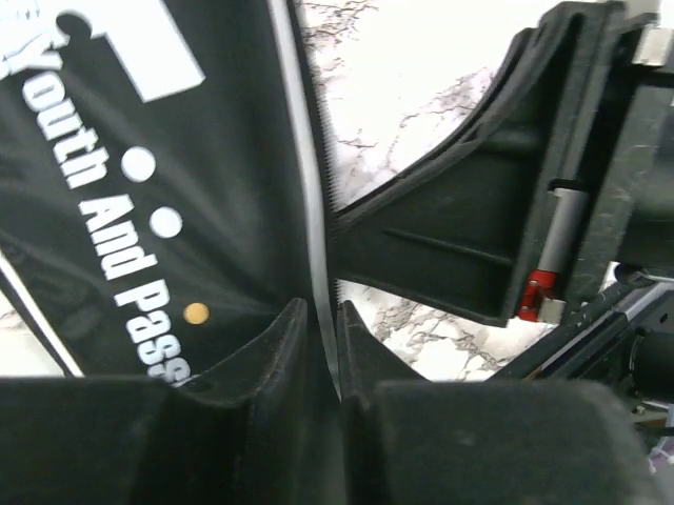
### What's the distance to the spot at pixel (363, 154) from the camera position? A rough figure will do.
Depth: 0.26 meters.

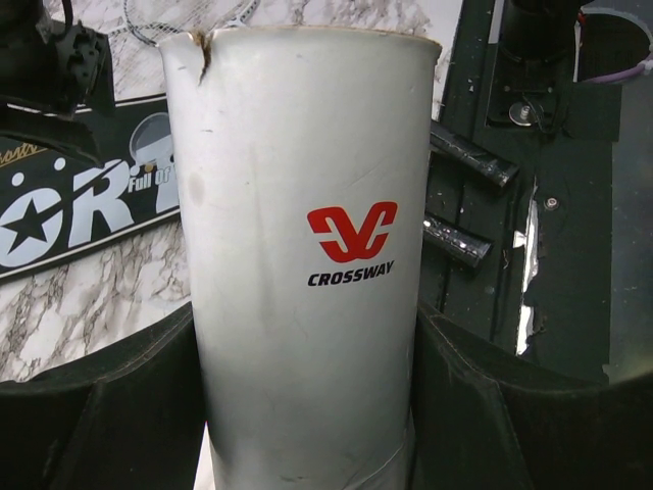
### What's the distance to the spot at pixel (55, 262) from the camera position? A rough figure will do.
Depth: 0.45 meters.

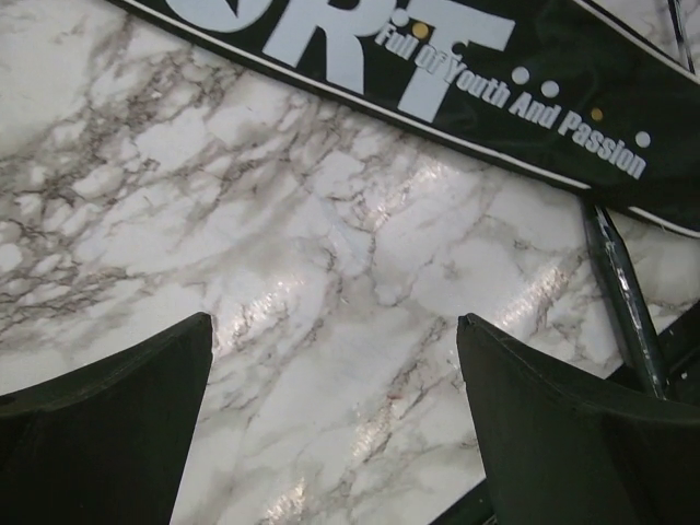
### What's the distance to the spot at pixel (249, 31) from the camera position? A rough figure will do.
Depth: 0.34 meters.

